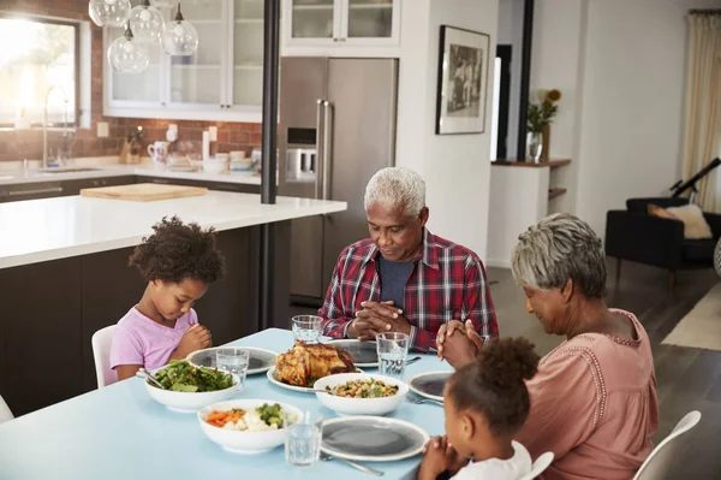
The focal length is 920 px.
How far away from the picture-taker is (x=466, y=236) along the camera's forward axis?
7.38 metres

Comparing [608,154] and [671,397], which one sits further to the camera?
[608,154]

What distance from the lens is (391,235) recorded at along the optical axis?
289 centimetres

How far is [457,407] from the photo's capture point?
1.77 m

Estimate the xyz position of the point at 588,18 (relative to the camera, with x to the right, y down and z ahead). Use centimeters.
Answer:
(242, -235, 977)

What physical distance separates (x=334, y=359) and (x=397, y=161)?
426 cm

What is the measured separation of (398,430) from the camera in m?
2.06

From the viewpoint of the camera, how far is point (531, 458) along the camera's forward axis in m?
1.99

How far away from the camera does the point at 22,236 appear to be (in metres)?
3.74

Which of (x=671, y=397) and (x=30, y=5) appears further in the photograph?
(x=30, y=5)

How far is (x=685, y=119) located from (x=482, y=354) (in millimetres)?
8728

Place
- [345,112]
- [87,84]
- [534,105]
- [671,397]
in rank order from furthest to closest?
[534,105]
[87,84]
[345,112]
[671,397]

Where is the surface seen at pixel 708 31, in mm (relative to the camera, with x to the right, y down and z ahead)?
(3564, -2130, 9406)

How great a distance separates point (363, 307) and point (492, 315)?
0.46 meters

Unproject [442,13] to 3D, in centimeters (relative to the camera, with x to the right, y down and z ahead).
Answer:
(59, -161, 653)

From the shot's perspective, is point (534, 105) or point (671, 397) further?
point (534, 105)

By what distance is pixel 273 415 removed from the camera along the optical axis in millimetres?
1976

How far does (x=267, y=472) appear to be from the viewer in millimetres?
1816

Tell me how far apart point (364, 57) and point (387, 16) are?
0.32m

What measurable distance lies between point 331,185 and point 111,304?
9.31 feet

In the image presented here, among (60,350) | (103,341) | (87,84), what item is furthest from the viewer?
(87,84)

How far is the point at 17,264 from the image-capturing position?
3.33 metres

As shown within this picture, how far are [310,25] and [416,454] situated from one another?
521 cm
